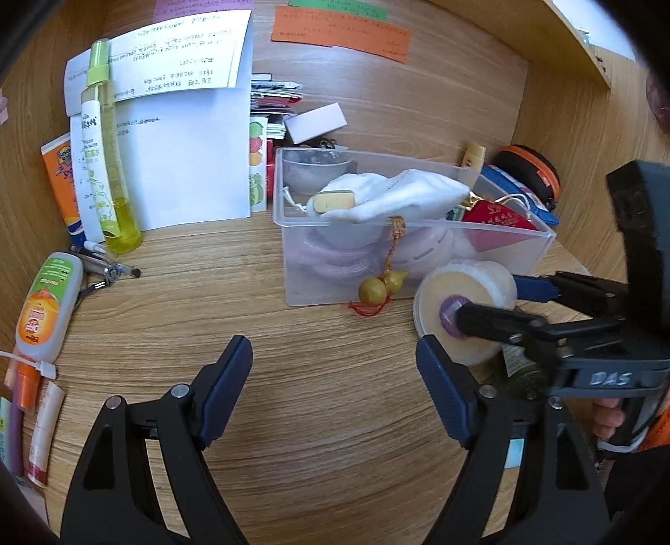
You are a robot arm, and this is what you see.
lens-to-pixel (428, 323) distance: 161 millimeters
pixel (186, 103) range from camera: 173 millimeters
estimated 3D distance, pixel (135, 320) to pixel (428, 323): 212 millimeters
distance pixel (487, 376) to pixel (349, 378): 104 millimeters
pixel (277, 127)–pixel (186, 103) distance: 101 millimeters
